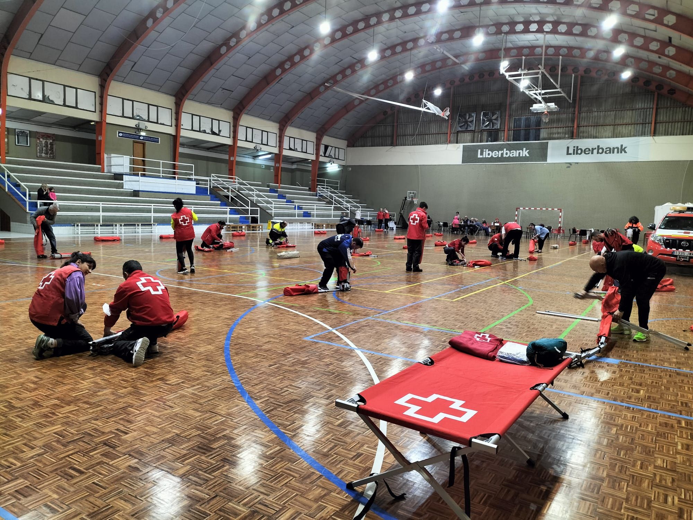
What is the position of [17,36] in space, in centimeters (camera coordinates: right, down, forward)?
(-1459, -991, 2103)

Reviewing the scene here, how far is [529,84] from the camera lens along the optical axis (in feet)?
105

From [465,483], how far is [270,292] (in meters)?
7.29

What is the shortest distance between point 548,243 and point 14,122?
31.9 meters

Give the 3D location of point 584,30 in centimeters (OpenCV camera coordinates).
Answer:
(1300, -1251, 2592)

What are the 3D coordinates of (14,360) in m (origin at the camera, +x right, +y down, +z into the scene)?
(-3.64, 1.09, 5.20)

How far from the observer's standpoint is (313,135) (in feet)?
136

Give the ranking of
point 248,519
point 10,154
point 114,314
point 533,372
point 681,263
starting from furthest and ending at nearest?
point 10,154, point 681,263, point 114,314, point 533,372, point 248,519

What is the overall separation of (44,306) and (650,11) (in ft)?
81.6

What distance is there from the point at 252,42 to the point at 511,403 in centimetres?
2836

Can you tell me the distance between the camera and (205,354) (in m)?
5.57

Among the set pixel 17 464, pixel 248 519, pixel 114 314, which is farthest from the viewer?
pixel 114 314

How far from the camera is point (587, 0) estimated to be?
21688 millimetres

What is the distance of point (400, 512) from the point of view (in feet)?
9.14

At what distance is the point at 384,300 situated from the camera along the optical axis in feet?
29.9

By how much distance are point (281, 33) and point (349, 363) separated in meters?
26.2

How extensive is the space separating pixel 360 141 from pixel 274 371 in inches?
1642

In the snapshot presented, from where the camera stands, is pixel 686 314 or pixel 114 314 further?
pixel 686 314

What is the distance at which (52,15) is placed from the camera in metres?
21.4

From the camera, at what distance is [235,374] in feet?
16.3

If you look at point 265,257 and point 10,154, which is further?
point 10,154

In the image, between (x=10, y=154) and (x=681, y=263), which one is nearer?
(x=681, y=263)

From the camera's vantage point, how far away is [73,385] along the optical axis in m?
4.59
